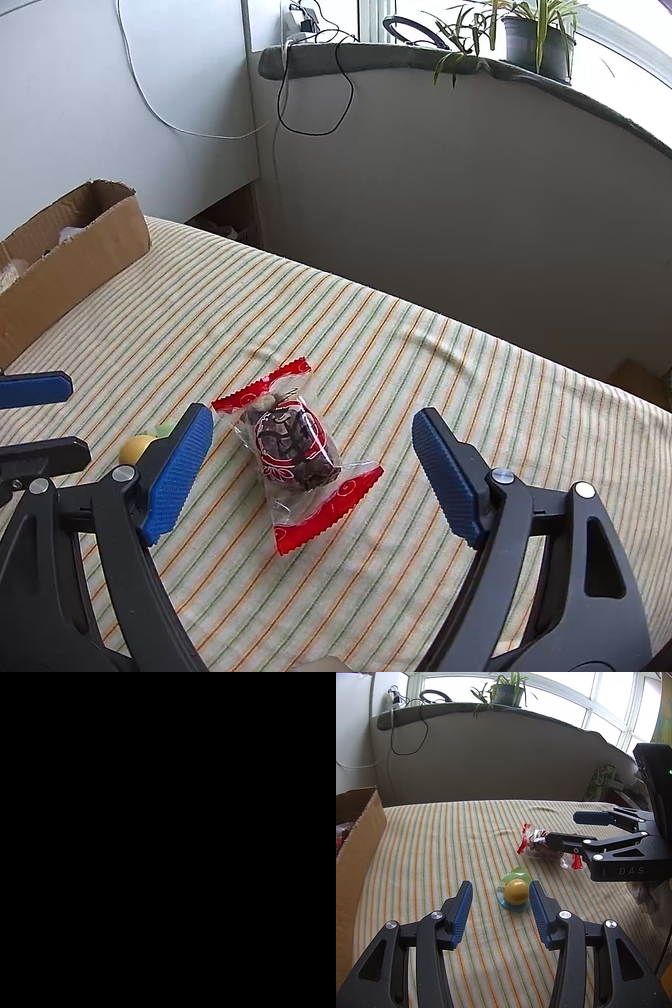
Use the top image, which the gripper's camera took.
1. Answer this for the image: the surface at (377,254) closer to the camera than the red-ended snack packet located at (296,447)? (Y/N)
N.
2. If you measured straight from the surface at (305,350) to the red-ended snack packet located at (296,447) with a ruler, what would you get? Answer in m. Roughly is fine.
0.08 metres.
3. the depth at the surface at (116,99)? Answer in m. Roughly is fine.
0.30 metres.
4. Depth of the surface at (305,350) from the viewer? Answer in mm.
195 millimetres.
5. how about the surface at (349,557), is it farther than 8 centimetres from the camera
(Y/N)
Y.
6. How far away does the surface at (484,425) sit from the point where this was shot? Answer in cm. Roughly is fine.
16 centimetres.
